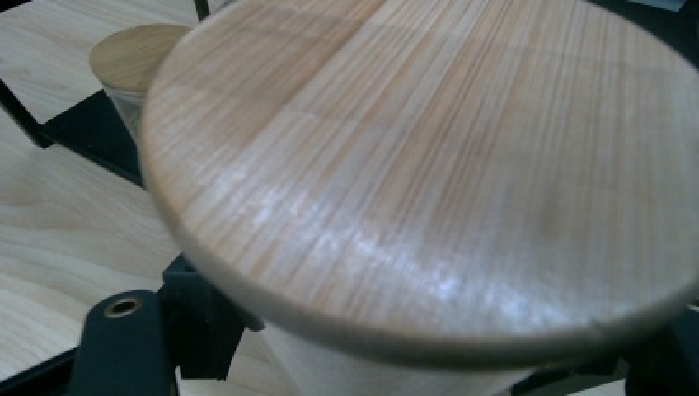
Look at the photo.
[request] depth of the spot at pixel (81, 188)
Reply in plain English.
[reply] It's roughly 8.9 in from the lens.
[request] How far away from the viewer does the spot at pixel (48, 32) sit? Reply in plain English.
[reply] 13.6 in or so.
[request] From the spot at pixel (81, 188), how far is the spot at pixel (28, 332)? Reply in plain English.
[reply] Somewhere around 3.6 in.
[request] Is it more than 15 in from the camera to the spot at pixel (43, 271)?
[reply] no
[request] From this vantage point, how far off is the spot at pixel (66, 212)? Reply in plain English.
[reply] I'd say 8.3 in.
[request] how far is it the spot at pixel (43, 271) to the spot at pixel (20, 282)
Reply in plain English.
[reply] 0.4 in or so.
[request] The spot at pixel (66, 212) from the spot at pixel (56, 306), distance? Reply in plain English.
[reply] Estimated: 2.5 in.
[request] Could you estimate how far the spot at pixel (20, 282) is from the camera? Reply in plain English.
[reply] About 7.1 in.
